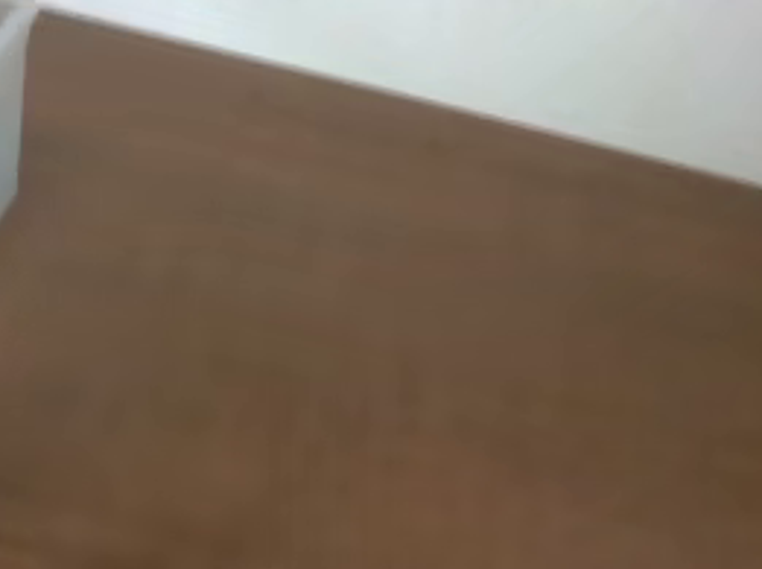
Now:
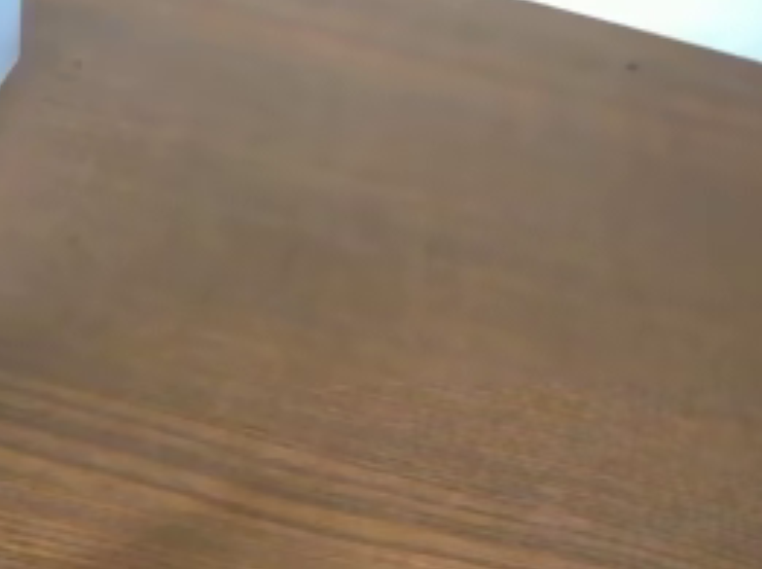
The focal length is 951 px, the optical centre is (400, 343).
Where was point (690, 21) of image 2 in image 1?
[643, 138]
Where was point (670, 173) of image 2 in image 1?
[622, 287]
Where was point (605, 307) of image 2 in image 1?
[559, 422]
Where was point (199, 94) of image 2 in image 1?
[183, 221]
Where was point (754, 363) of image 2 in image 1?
[697, 473]
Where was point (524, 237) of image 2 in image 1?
[483, 355]
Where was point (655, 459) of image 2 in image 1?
out of view
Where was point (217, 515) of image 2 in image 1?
out of view
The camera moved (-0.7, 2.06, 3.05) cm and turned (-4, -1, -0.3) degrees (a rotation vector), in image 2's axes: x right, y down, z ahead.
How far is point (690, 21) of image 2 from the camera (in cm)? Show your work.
Same point in image 1: (643, 138)
Lens distortion: small
With the camera's turn undone = (643, 138) rotated by (4, 1, 0.3) degrees = (667, 68)
Parallax in y = 68 - 21 = 47 px
Pixels from centre = 68 - 343 = -275 px
Depth = (focal length · move down - pixels from centre · move ahead) / parallax = (951 · 2.06 - (-275) · 3.05) / 47 = (1959.06 - (-838.75)) / 47 = 2797.81 / 47 = 59.5 cm
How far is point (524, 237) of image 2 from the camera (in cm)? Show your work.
Same point in image 1: (483, 355)
Lens distortion: small
With the camera's turn undone = (483, 355) rotated by (4, 1, 0.3) degrees = (500, 289)
Parallax in y = 289 - 237 = 52 px
Pixels from centre = 289 - 343 = -54 px
Depth = (focal length · move down - pixels from centre · move ahead) / parallax = (951 · 2.06 - (-54) · 3.05) / 52 = (1959.06 - (-164.7)) / 52 = 2123.76 / 52 = 40.8 cm
